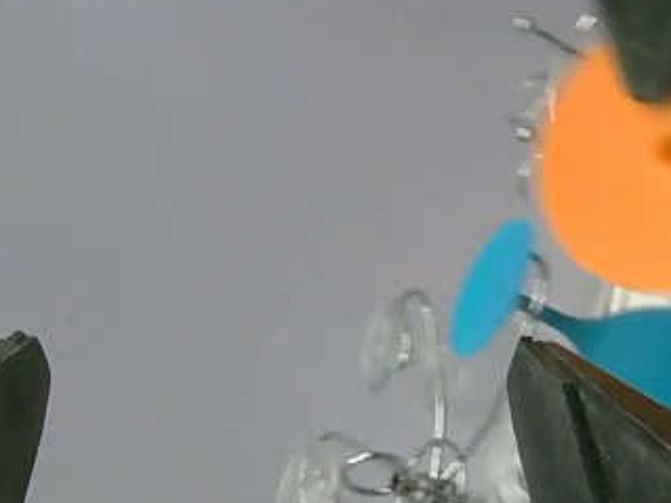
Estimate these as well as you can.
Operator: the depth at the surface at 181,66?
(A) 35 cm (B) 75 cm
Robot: (B)
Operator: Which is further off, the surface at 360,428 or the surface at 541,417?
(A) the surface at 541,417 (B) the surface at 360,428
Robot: (B)
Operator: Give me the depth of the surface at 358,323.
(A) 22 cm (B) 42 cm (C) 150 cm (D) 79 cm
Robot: (D)
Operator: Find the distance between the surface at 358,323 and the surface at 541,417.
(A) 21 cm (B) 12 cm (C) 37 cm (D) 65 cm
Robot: (D)
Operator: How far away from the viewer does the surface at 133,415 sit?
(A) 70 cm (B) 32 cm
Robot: (A)
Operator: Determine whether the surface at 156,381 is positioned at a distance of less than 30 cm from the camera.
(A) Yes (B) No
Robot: (B)
